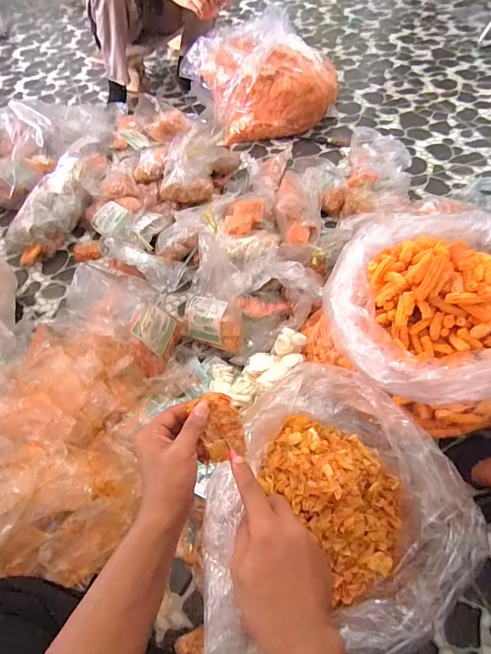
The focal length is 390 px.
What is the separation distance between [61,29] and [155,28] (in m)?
0.91

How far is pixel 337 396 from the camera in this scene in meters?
0.57

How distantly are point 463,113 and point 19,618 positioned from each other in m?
1.73

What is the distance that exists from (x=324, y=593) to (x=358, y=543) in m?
0.20

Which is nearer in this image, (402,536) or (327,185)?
(402,536)

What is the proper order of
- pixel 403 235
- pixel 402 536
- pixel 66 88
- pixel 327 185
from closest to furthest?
pixel 402 536 < pixel 403 235 < pixel 327 185 < pixel 66 88

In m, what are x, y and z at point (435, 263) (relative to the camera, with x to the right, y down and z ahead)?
(0.270, -0.089, 0.562)

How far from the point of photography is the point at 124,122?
54.77 inches

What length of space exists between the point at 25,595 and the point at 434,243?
78.0 cm

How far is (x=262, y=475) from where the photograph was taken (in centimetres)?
54.1

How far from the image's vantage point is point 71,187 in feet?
3.60

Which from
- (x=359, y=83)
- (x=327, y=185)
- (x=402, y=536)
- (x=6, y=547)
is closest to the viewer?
(x=402, y=536)

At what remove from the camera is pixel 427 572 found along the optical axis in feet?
1.54

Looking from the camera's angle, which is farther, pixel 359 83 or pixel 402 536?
pixel 359 83

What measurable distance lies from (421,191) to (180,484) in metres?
1.07

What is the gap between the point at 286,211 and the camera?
85.0cm

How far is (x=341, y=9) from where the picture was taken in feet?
6.39

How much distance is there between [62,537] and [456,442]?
0.67 metres

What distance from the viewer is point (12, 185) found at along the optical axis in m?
1.16

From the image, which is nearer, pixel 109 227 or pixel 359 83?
pixel 109 227

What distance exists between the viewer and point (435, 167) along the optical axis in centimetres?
118.7

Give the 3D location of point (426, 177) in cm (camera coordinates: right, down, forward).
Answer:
(52.7, -43.4, 115.9)

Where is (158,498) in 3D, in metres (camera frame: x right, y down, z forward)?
(-0.087, 0.173, 0.388)
